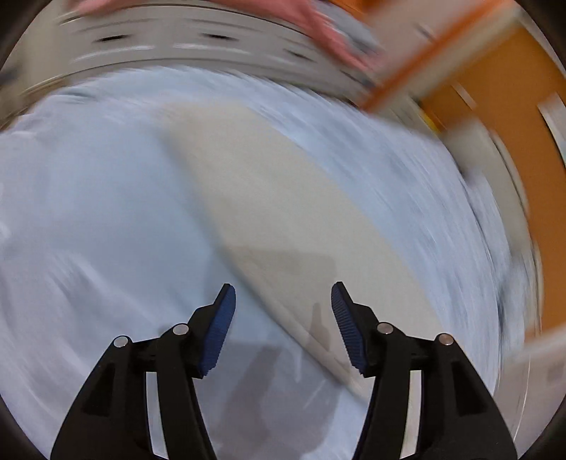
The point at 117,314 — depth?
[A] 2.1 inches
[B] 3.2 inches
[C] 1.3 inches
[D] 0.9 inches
[B]
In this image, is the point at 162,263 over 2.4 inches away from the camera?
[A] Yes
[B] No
[A]
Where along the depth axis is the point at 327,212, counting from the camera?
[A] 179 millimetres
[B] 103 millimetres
[A]
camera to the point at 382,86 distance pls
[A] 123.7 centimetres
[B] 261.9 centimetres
[A]
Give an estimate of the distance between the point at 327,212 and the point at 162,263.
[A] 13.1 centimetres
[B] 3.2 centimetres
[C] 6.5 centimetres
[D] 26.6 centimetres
[A]
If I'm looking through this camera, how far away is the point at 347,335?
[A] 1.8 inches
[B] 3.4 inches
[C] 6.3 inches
[B]
